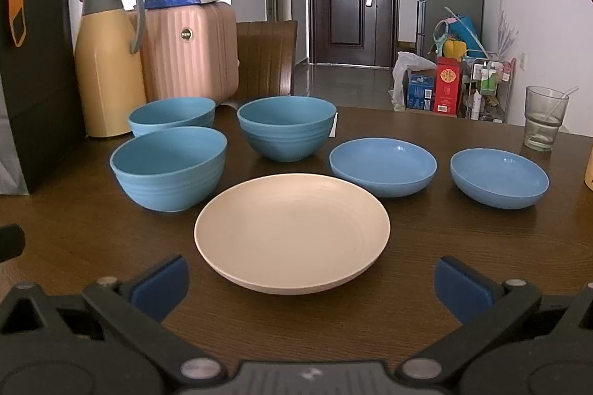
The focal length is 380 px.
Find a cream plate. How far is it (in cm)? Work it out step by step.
Location: (292, 232)
Edges: (194, 234), (390, 234)
Size in the image = 390 - 194 = 196 px
Real size ≈ 19.4 cm
Distance = focal length × real size / size in the image = 380 × 19.4 / 196 = 37.6 cm
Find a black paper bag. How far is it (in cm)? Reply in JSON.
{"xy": [16, 88], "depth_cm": 42.8}
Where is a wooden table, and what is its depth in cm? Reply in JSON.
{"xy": [413, 311], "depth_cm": 30.3}
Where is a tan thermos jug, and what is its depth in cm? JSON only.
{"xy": [110, 68], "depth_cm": 62.9}
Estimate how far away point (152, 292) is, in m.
0.098
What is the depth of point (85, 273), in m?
0.333
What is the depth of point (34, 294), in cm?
6.8
